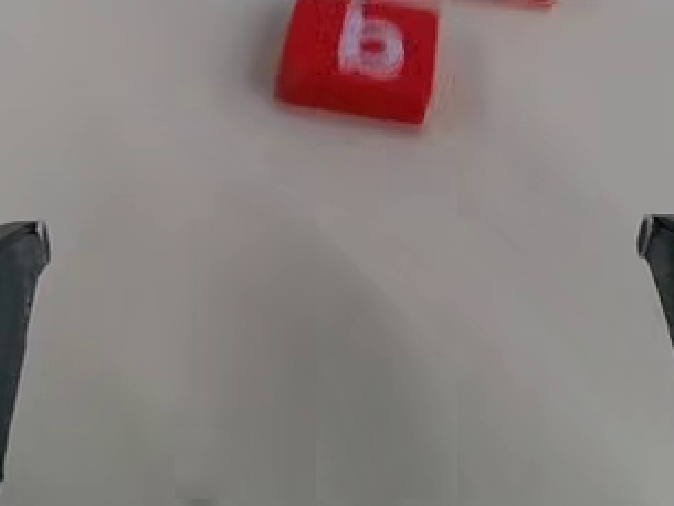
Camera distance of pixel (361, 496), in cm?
13.3 centimeters

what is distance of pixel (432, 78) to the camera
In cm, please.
17.7 centimeters

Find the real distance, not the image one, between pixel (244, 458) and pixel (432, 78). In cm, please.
8.6 centimeters

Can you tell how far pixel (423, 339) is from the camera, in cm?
14.9 centimeters

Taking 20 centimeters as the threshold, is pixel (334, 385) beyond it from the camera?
no

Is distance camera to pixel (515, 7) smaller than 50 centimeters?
yes

